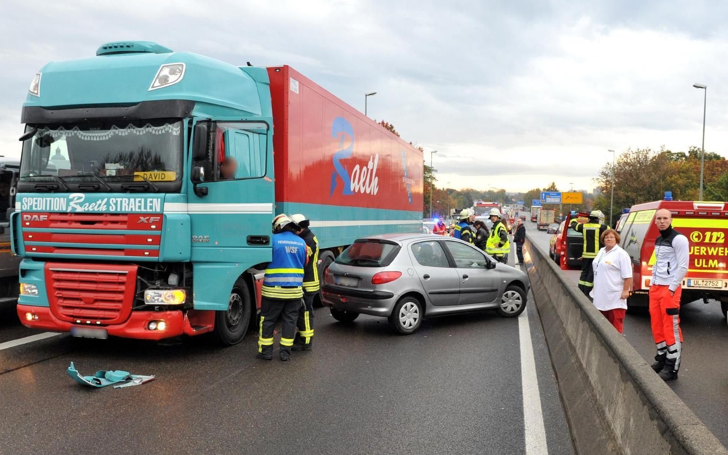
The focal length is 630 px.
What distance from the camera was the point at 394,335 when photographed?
901 centimetres

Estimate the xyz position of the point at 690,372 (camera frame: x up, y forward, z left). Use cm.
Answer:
(-164, 699, -368)

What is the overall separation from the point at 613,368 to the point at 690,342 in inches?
220

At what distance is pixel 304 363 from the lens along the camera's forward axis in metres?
7.19

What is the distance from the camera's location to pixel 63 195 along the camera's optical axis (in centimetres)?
700

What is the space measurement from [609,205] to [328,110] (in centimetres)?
7362

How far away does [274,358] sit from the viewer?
292 inches

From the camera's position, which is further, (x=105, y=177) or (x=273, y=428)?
(x=105, y=177)

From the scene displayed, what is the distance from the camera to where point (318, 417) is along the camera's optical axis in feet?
17.1

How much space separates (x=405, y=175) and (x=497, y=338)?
8520 millimetres

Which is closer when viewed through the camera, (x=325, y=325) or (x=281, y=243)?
(x=281, y=243)

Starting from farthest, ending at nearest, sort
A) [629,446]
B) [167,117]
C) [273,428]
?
[167,117]
[273,428]
[629,446]

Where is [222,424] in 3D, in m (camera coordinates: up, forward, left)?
(-1.57, 4.99, 1.12)

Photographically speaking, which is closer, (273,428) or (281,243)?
(273,428)

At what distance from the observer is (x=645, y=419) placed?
10.2 feet

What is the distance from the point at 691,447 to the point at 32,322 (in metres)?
6.88

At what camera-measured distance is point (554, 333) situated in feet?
27.5

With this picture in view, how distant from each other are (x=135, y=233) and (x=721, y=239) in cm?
899

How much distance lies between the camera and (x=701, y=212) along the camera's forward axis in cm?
1038

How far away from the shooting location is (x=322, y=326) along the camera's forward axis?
9.75m

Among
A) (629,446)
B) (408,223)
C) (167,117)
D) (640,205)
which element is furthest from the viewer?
(408,223)

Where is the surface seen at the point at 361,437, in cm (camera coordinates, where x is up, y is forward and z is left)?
(-159, 474, 2)

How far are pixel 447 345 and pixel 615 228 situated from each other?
6.75 metres
